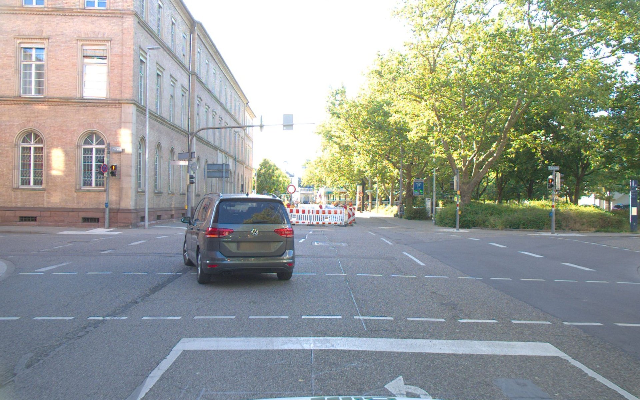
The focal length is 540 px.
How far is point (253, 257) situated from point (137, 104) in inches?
785

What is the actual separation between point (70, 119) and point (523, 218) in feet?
81.8

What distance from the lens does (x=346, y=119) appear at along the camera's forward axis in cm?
5324

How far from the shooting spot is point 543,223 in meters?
30.6

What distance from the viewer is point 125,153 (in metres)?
26.4

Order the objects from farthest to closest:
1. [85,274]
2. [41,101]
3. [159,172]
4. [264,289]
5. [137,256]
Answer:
[159,172] → [41,101] → [137,256] → [85,274] → [264,289]

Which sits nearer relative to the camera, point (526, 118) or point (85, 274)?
point (85, 274)

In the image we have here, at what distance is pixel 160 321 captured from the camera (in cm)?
686

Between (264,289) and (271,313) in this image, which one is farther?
(264,289)

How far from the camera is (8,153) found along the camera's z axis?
86.2ft

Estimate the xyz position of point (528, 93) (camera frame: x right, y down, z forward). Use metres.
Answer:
(10.98, -5.32, 29.02)

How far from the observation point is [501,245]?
19.2 m

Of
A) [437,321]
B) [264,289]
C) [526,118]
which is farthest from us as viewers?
[526,118]

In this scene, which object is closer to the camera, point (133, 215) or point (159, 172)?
point (133, 215)

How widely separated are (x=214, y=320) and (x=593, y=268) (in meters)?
10.3

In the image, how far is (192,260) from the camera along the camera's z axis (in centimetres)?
1224

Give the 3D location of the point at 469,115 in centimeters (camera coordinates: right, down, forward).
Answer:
(871, -471, 3256)

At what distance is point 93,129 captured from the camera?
86.6ft

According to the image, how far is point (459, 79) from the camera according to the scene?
34.4m

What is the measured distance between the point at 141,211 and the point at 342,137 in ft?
124

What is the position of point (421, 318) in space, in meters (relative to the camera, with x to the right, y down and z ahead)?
(1.26, 1.52, 7.09)

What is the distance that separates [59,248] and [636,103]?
34.0 metres

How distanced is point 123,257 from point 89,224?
1376cm
